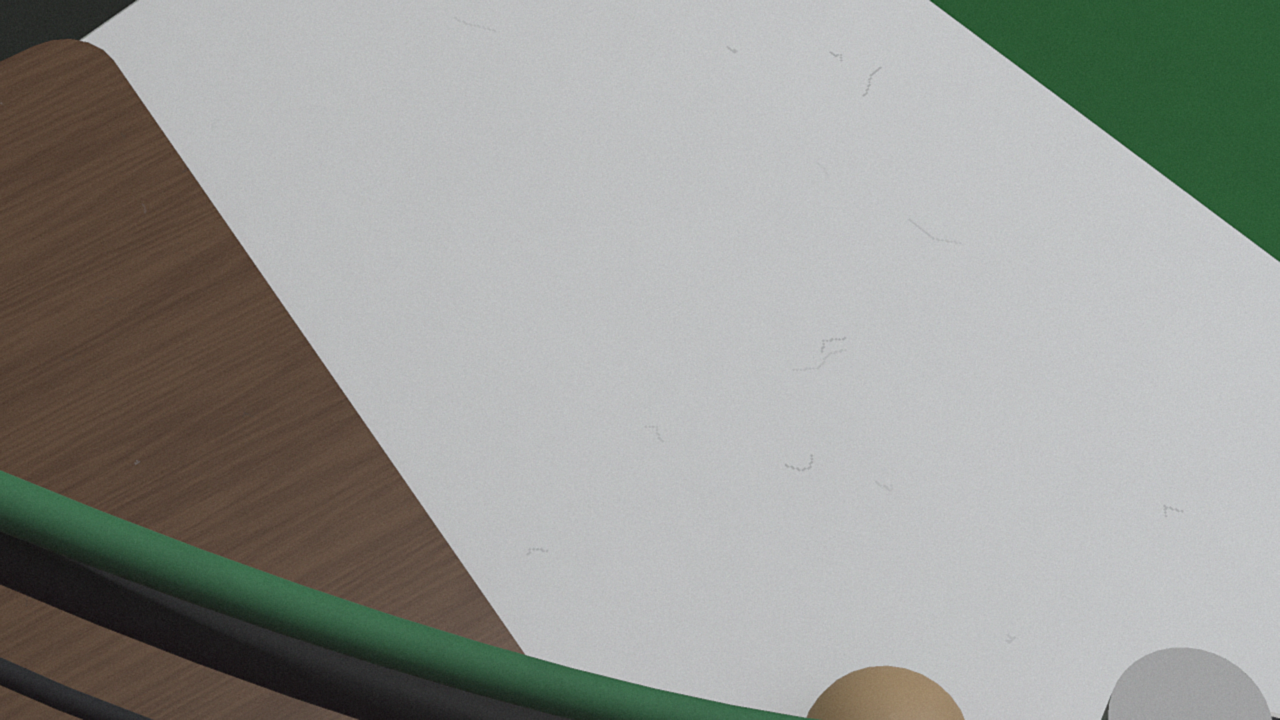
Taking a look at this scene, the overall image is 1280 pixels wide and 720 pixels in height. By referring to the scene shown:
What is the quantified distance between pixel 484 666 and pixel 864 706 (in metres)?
0.196

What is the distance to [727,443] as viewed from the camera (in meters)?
0.677

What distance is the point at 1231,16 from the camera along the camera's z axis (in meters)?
1.720

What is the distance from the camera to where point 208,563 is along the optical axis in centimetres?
39.7

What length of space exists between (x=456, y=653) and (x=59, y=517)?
0.069m

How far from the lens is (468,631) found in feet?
2.119

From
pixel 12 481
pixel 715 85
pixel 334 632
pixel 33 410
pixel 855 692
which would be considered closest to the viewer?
pixel 12 481

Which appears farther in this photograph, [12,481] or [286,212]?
[286,212]

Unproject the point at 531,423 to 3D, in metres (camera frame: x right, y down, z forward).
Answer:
(-0.028, 0.016, 0.679)

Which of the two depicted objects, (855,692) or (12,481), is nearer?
(12,481)

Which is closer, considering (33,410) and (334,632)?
(334,632)

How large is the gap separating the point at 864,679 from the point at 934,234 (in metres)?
0.155

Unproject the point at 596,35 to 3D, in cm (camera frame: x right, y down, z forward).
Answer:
(-1.2, -9.2, 74.6)

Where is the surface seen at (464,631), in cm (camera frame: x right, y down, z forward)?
(-4.3, 6.6, 64.6)

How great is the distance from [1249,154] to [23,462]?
3.741ft

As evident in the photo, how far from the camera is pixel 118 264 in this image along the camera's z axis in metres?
0.700

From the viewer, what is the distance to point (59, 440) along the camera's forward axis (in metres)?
0.672

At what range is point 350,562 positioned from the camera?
2.149ft

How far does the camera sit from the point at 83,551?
38.6 centimetres

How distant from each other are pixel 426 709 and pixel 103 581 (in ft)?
0.198

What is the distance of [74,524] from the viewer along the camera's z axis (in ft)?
1.261

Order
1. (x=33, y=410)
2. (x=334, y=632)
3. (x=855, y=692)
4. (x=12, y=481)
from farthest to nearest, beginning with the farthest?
(x=33, y=410) → (x=855, y=692) → (x=334, y=632) → (x=12, y=481)
